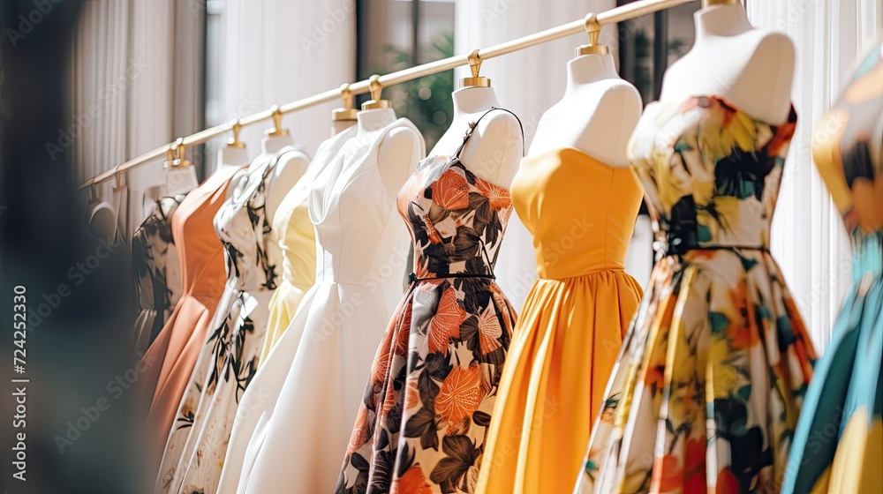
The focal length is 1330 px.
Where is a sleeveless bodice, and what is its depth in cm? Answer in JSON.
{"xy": [358, 215], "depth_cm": 345.4}
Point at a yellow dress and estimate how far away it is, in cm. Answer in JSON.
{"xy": [290, 262], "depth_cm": 375.0}
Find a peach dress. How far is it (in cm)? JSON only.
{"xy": [189, 310], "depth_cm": 411.0}
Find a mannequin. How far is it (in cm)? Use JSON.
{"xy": [595, 109], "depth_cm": 285.2}
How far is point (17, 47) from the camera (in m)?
3.067
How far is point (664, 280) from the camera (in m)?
2.613
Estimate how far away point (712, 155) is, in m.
2.575
